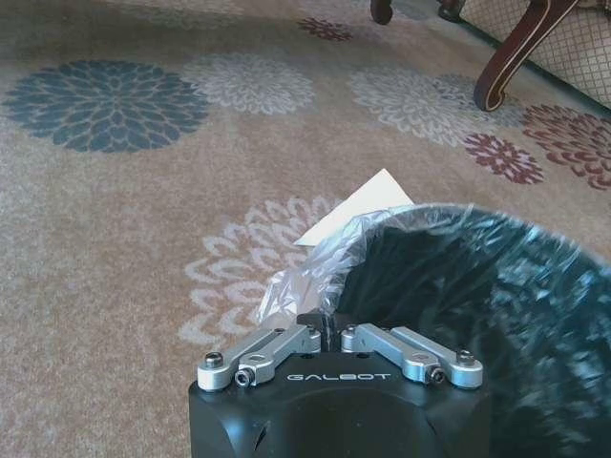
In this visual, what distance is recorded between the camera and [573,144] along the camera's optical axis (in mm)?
1122

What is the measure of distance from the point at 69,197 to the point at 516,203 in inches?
33.94

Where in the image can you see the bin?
(449, 286)

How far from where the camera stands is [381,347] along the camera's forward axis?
0.15m

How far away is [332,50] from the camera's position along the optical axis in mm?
1228

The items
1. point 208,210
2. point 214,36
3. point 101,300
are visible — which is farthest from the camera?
point 214,36

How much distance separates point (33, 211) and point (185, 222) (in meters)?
0.21

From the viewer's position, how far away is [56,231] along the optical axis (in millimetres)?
528

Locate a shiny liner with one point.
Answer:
(496,287)

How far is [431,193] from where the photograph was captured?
783 millimetres

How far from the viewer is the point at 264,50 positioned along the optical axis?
1.11 m

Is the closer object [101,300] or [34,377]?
[34,377]

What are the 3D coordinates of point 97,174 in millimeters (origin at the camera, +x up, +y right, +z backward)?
(99, -348, -621)

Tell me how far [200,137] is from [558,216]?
0.79 meters

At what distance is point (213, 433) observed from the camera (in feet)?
0.41

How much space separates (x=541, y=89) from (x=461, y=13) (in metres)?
0.64

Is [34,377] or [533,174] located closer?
[34,377]

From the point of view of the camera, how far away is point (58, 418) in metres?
0.38

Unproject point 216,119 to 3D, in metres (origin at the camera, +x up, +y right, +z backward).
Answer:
(0.245, -0.196, -0.806)
